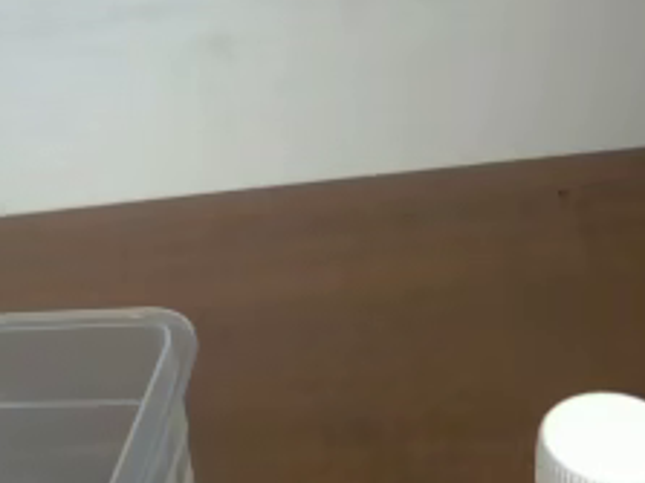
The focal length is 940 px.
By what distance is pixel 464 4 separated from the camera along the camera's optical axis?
587mm

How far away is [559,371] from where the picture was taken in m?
0.416

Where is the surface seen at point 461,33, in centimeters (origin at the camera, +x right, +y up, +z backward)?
(8.5, 12.8, -59.5)

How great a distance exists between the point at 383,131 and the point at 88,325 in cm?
35.6

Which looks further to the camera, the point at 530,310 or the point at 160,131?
the point at 160,131

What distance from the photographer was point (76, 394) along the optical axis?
31.4 cm

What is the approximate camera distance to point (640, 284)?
0.470 metres

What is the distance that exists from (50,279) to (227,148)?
0.495ft

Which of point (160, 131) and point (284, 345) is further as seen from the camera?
point (160, 131)

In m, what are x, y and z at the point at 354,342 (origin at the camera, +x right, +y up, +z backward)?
(0.015, -0.049, -0.453)

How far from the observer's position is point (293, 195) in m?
0.619

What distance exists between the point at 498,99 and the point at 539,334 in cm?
21.6

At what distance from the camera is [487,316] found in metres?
0.461

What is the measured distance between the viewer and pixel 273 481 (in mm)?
370

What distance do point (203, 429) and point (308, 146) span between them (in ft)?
0.885

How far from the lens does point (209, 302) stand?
504 mm

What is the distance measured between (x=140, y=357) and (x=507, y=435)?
161 mm

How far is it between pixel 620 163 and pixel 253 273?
0.248m

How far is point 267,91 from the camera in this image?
0.612 m

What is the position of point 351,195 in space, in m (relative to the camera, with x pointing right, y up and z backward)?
(0.018, 0.029, -0.608)
